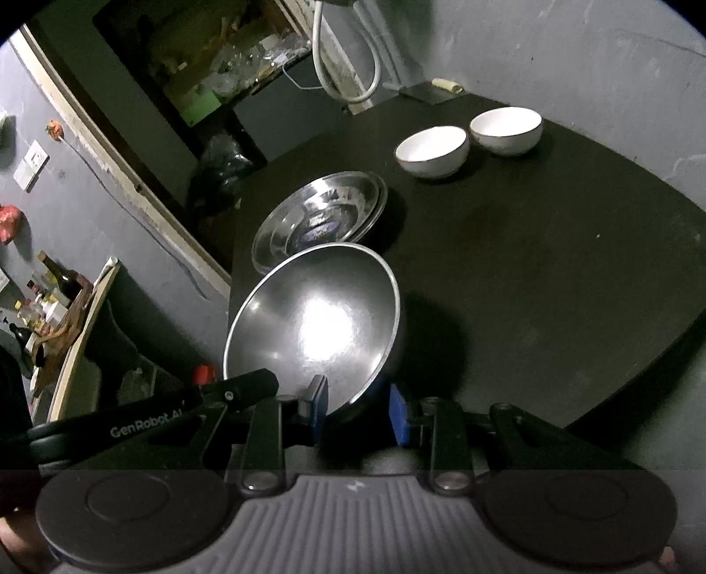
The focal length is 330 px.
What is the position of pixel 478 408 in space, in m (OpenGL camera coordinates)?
(0.074, -0.064, -0.187)

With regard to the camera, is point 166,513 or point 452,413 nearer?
point 166,513

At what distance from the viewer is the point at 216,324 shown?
4.141ft

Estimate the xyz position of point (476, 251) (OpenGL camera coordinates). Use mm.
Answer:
(100, 45, -266)

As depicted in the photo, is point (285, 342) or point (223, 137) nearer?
point (285, 342)

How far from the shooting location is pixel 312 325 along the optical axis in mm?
223

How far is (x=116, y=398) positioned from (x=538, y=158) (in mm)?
1432

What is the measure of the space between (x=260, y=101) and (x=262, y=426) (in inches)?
53.89

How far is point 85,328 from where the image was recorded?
71.6 cm

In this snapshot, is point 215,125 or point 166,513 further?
point 215,125

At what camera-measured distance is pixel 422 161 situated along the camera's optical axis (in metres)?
0.326

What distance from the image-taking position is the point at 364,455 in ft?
0.656

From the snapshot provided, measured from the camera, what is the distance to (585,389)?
159 mm

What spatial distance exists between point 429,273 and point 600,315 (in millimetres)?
147

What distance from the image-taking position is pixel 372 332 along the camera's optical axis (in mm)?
197

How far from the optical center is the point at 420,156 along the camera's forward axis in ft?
1.200

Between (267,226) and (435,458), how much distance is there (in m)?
0.382

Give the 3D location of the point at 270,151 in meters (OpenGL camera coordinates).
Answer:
(-0.376, 0.651, -1.248)

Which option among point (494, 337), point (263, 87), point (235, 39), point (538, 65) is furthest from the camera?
point (235, 39)

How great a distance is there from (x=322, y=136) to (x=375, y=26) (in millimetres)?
390

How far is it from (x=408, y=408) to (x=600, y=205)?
0.273 meters

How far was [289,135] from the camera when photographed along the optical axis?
122.0cm

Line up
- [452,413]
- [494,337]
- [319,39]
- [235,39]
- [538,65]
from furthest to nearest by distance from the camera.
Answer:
[235,39], [319,39], [538,65], [494,337], [452,413]
